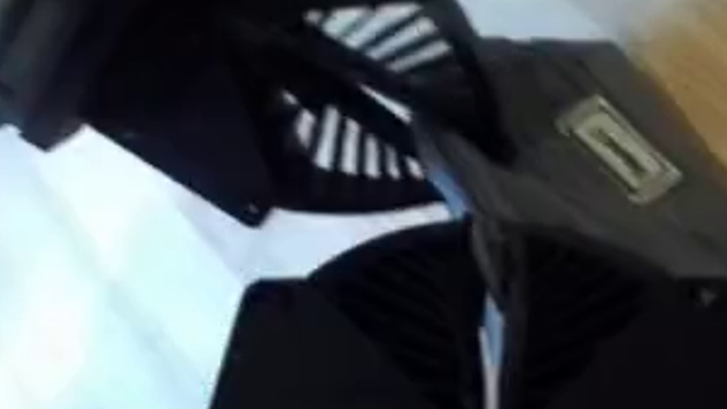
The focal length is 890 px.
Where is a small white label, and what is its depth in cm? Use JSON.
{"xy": [594, 122], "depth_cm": 25.1}
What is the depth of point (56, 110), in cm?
20.7
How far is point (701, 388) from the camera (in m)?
0.123
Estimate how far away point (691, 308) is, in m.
0.140
